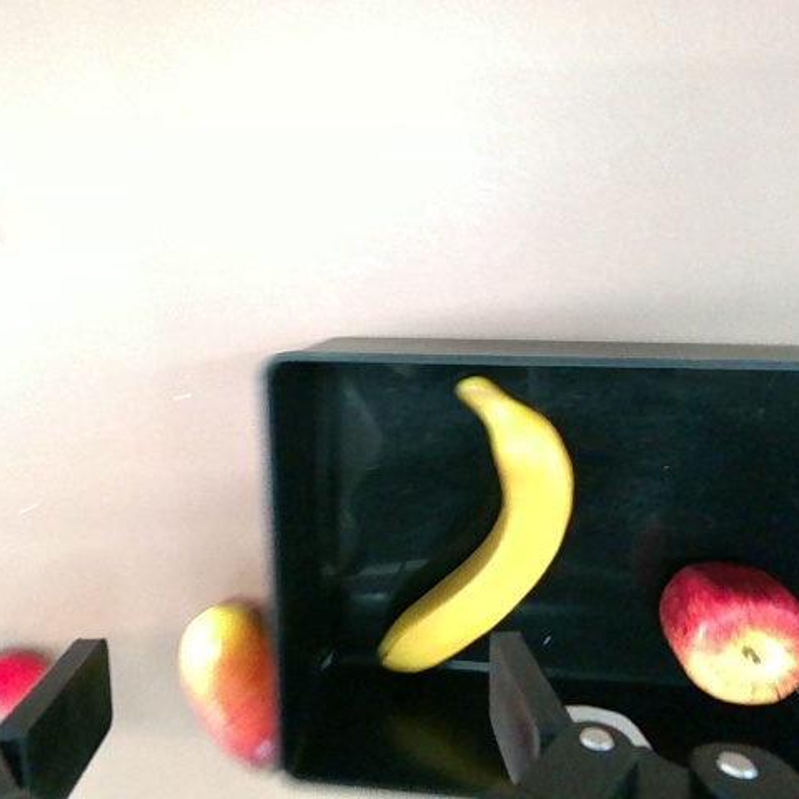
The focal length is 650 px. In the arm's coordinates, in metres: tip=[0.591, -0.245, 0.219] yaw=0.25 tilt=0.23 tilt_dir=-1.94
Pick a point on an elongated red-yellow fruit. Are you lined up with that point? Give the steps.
Elongated red-yellow fruit: at (230, 679)
Spot straight below the gripper: (380, 403)
Gap right in the picture ≈ -0.090 m
Gap up in the picture ≈ -0.167 m
Picture right, in the arm's axes = (cos(yaw), sin(yaw)) = (cos(0.25), sin(0.25)) = (0.969, 0.247)
Picture up, in the arm's axes = (-sin(yaw), cos(yaw)) = (-0.247, 0.969)
Move = gap right × picture right + gap up × picture up = -0.090 × (0.969, 0.247) + (-0.167) × (-0.247, 0.969) = (-0.046, -0.184) m
Goal = tip + move = (0.591, -0.245) + (-0.046, -0.184) = (0.545, -0.429) m
Length of the move = √((-0.046)² + (-0.184)²) = 0.190 m
Lined up (within 0.02 m)? 0.190 ≥ 0.02, so no
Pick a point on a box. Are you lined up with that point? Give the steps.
Box: at (307, 550)
Spot straight below the gripper: (380, 403)
Gap right in the picture ≈ -0.039 m
Gap up in the picture ≈ -0.077 m
Picture right, in the arm's axes = (cos(yaw), sin(yaw)) = (cos(0.25), sin(0.25)) = (0.969, 0.247)
Picture up, in the arm's axes = (-sin(yaw), cos(yaw)) = (-0.247, 0.969)
Move = gap right × picture right + gap up × picture up = -0.039 × (0.969, 0.247) + (-0.077) × (-0.247, 0.969) = (-0.019, -0.084) m
Goal = tip + move = (0.591, -0.245) + (-0.019, -0.084) = (0.572, -0.329) m
Length of the move = √((-0.019)² + (-0.084)²) = 0.086 m
Lined up (within 0.02 m)? 0.086 ≥ 0.02, so no
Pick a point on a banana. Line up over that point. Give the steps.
Banana: at (500, 533)
Spot straight below the gripper: (380, 403)
Gap right in the picture ≈ 0.072 m
Gap up in the picture ≈ -0.070 m
Picture right, in the arm's axes = (cos(yaw), sin(yaw)) = (cos(0.25), sin(0.25)) = (0.969, 0.247)
Picture up, in the arm's axes = (-sin(yaw), cos(yaw)) = (-0.247, 0.969)
Move = gap right × picture right + gap up × picture up = 0.072 × (0.969, 0.247) + (-0.070) × (-0.247, 0.969) = (0.087, -0.050) m
Goal = tip + move = (0.591, -0.245) + (0.087, -0.050) = (0.678, -0.295) m
Length of the move = √(0.087² + (-0.050)²) = 0.100 m
Lined up before the move (within 0.02 m)? 0.100 ≥ 0.02, so no
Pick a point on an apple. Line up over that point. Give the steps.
Apple: at (738, 631)
Spot straight below the gripper: (380, 403)
Gap right in the picture ≈ 0.192 m
Gap up in the picture ≈ -0.102 m
Picture right, in the arm's axes = (cos(yaw), sin(yaw)) = (cos(0.25), sin(0.25)) = (0.969, 0.247)
Picture up, in the arm's axes = (-sin(yaw), cos(yaw)) = (-0.247, 0.969)
Move = gap right × picture right + gap up × picture up = 0.192 × (0.969, 0.247) + (-0.102) × (-0.247, 0.969) = (0.211, -0.051) m
Goal = tip + move = (0.591, -0.245) + (0.211, -0.051) = (0.802, -0.296) m
Length of the move = √(0.211² + (-0.051)²) = 0.217 m
Lined up before the move (within 0.02 m)? 0.217 ≥ 0.02, so no
